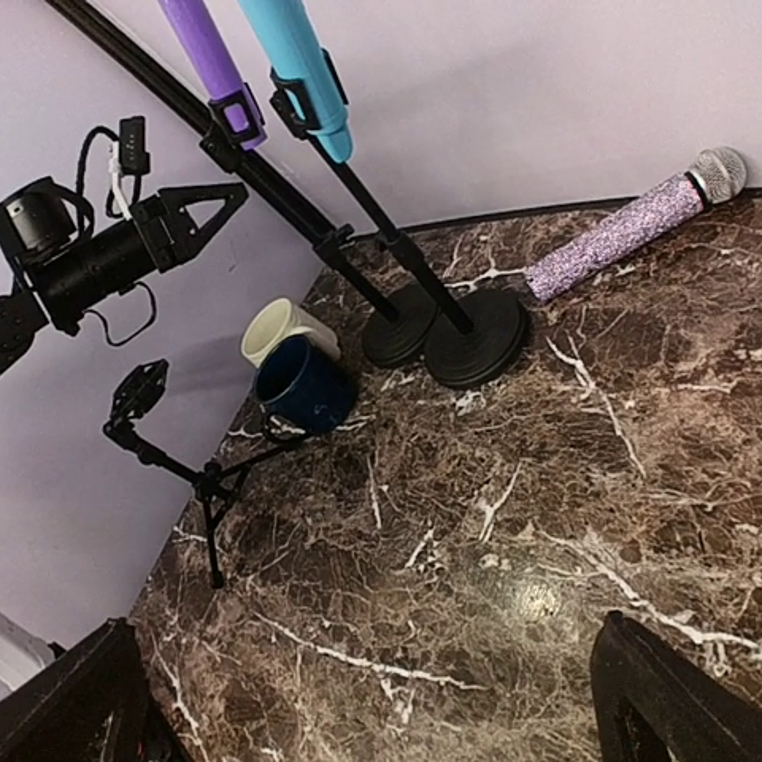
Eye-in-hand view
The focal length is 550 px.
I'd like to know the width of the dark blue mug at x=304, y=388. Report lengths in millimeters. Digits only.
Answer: 114
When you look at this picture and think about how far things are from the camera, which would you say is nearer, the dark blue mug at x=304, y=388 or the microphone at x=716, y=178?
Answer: microphone
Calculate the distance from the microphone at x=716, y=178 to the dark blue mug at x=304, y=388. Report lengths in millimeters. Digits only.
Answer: 452
